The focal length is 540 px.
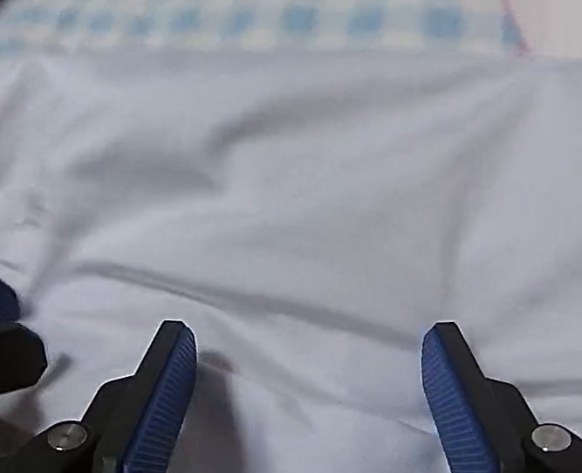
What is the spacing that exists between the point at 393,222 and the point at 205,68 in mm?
83

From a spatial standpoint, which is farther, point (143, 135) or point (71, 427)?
point (143, 135)

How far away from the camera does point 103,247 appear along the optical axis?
0.17 metres

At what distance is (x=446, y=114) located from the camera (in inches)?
5.49

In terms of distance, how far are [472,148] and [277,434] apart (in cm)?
8.8

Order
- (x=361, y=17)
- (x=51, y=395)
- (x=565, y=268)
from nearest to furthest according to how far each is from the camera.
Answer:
(x=565, y=268), (x=51, y=395), (x=361, y=17)

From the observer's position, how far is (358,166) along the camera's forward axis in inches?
5.66

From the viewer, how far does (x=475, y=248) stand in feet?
0.41

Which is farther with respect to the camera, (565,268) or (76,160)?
(76,160)

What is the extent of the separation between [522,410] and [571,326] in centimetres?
3.4

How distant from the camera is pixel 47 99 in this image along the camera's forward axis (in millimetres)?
196

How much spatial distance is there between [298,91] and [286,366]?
3.09 inches

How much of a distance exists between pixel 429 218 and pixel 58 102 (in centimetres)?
14.7

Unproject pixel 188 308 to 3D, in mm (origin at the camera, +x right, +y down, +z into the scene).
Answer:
(-29, 20, 149)

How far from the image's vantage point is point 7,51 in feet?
0.87

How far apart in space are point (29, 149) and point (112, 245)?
0.229 feet

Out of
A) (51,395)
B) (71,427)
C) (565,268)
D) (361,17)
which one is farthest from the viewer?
(361,17)

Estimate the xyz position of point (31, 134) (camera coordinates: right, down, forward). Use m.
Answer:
(-0.106, -0.040, 0.198)

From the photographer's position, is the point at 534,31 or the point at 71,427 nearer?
the point at 71,427

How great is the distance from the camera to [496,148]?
5.15 inches

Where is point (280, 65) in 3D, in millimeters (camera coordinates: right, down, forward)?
(-3, -52, 160)

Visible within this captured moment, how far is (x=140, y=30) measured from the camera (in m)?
0.24

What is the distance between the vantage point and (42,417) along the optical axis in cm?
15.4
